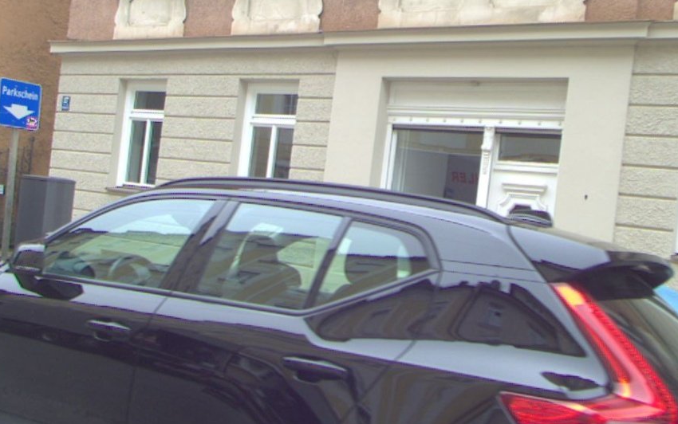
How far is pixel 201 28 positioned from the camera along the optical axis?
12308 mm

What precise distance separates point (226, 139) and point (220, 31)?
1632mm

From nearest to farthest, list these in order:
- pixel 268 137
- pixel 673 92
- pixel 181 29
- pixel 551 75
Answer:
pixel 673 92 → pixel 551 75 → pixel 181 29 → pixel 268 137

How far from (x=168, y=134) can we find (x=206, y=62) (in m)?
1.27

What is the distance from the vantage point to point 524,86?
9526mm

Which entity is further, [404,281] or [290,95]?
[290,95]

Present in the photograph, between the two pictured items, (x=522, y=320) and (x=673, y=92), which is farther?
(x=673, y=92)

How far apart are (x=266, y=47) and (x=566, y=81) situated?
171 inches

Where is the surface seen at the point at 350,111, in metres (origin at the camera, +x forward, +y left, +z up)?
(10.59, -0.15, 1.30)

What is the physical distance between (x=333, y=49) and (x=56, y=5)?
9.39m

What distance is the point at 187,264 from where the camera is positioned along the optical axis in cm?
284

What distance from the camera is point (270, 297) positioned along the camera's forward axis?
3.21m

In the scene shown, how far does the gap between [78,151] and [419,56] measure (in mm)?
6655

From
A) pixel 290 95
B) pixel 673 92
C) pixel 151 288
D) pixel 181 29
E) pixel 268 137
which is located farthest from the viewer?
pixel 268 137

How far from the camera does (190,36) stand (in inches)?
490

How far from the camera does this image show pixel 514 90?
378 inches

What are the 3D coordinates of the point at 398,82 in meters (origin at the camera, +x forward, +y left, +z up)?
(10.45, -0.78, 1.65)

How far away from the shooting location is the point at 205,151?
12044 millimetres

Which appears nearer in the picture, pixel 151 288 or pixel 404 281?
pixel 404 281

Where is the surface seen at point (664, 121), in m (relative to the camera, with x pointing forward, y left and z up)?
(8.44, -3.48, 0.93)

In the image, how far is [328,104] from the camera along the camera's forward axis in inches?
427

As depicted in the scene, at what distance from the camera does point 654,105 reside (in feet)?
28.0

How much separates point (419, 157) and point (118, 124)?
5.27m
